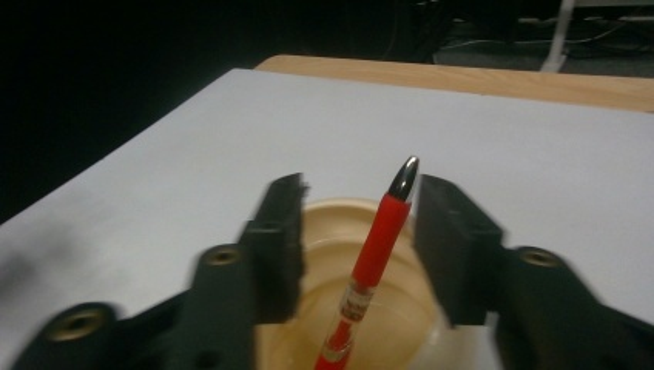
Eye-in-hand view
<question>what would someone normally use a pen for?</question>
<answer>It's used for writing or drawing with ink.</answer>
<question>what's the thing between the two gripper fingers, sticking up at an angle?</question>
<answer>a red pen with a silver tip</answer>
<question>What's the depth of the red pen near column 375, row 255 in this frame in mm? Roughly is fine. Return JSON.</question>
<answer>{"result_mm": 111}</answer>
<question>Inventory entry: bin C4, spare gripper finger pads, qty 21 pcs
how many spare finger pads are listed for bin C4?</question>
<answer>21 pcs</answer>
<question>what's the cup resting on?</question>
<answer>a white tabletop surface</answer>
